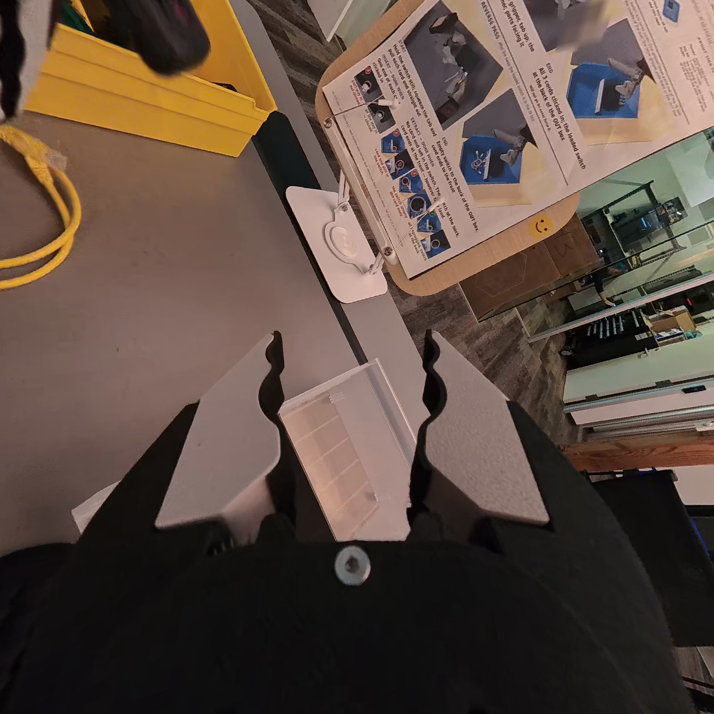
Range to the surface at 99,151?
332 mm
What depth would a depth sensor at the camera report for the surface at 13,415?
229 mm
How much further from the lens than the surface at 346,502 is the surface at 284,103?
195 mm
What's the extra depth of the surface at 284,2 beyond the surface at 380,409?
1911 mm
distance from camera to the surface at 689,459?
2056 mm
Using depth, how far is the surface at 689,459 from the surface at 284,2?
4457 mm
